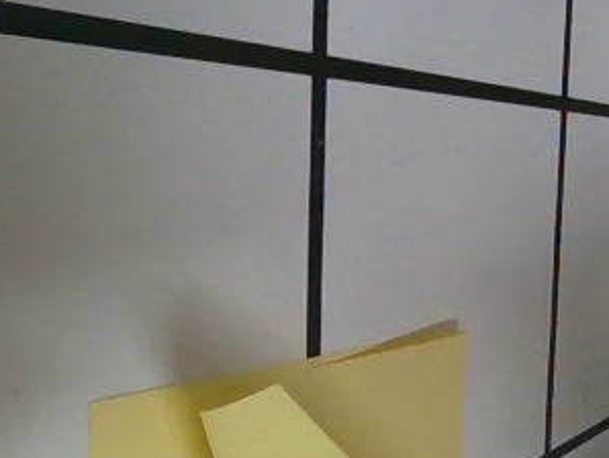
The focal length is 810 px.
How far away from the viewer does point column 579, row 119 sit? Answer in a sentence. I'd estimate 225mm.
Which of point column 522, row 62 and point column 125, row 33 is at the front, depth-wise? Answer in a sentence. Point column 125, row 33 is closer to the camera.
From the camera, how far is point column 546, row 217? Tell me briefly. About 214mm.
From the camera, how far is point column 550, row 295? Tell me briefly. About 220mm.
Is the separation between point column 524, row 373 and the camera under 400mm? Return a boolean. true
